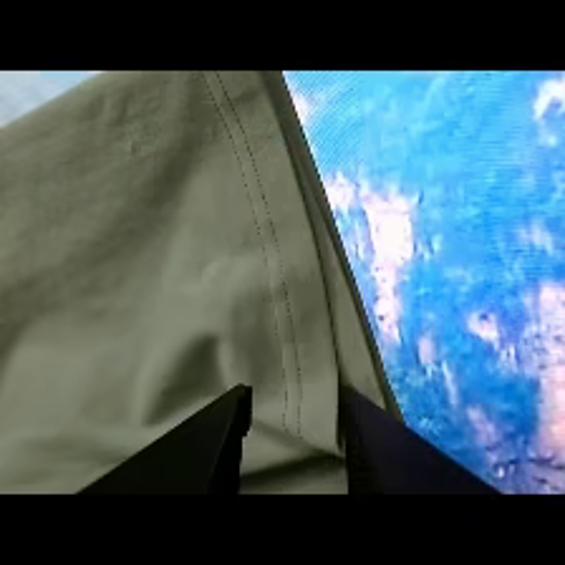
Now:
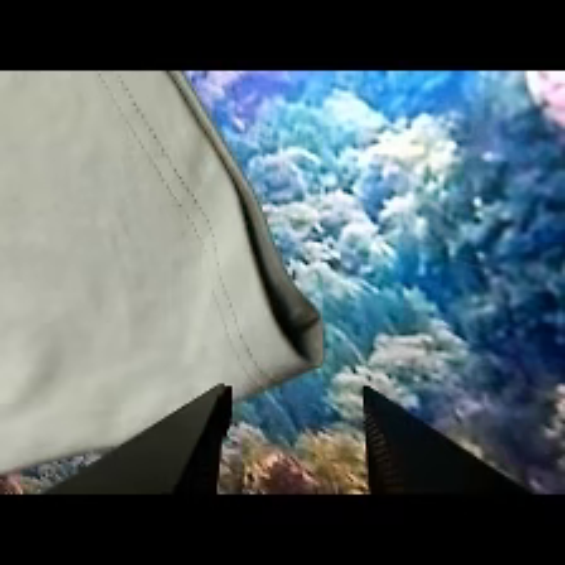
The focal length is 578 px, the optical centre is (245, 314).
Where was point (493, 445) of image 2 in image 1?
out of view
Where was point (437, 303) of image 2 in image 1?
out of view
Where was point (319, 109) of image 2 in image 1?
out of view
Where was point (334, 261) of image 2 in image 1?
out of view
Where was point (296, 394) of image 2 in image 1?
out of view
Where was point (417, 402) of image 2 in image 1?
out of view
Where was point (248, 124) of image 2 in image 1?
out of view
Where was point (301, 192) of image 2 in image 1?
out of view
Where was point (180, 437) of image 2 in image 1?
on the gripper
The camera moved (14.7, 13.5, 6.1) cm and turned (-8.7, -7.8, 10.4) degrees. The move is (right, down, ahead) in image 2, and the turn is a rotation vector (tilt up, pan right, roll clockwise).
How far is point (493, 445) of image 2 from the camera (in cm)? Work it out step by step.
Match in image 1: out of view, so can't triangulate
Depth by eye: about 17.4 cm
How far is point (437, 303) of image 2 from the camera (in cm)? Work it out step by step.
Match in image 1: out of view, so can't triangulate
Depth by eye: about 16.6 cm
